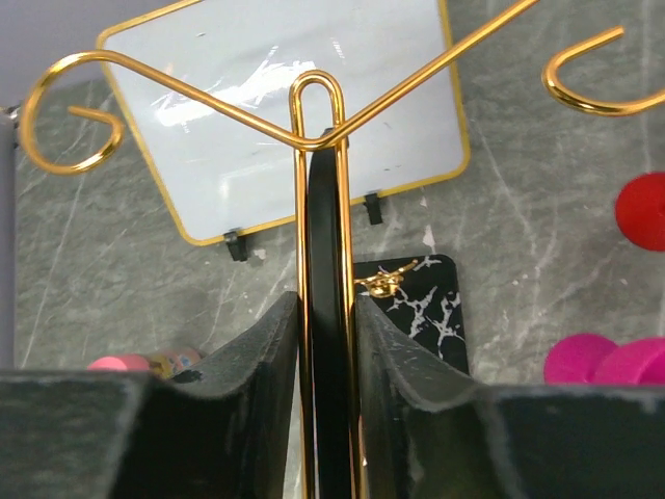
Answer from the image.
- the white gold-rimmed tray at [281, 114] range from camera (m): 0.371
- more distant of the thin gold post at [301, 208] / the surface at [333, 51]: surface at [333, 51]
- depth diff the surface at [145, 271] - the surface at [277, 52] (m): 0.115
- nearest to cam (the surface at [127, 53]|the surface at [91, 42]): surface at [127, 53]
